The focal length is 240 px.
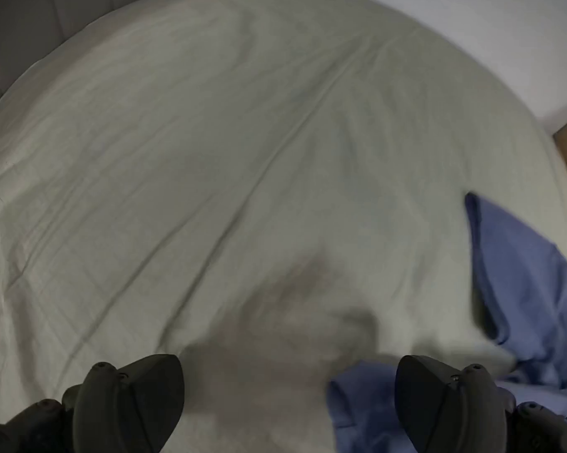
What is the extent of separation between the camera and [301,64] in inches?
8.05

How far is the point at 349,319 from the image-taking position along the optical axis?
0.114 metres

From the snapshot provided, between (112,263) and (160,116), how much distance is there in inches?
4.42

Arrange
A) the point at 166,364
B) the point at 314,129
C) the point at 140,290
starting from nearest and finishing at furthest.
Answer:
the point at 166,364, the point at 140,290, the point at 314,129

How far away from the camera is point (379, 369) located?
0.337 feet

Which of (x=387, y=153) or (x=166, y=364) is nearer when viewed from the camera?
(x=166, y=364)

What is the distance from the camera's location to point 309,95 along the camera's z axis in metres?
0.182

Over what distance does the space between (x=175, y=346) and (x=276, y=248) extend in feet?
0.236

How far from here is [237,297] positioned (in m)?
0.111

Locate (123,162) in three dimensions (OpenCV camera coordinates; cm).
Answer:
(-10.6, -4.5, 13.3)

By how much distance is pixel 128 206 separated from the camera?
4.76 inches

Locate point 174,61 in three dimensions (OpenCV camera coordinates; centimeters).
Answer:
(-10.9, -16.7, 18.5)

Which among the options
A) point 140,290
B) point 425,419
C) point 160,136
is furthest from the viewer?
point 160,136

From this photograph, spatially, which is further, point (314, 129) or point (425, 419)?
point (314, 129)

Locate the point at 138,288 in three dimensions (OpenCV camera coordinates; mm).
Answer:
(-75, 30, 104)

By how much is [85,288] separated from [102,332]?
1.05 inches

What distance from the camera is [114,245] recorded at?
11.1 cm

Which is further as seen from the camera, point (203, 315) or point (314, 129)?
point (314, 129)

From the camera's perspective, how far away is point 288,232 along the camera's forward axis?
0.129m

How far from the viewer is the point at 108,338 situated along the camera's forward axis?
9.0 centimetres

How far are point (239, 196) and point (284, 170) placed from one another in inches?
1.32

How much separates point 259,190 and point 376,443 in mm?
163

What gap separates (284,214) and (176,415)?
0.115 m
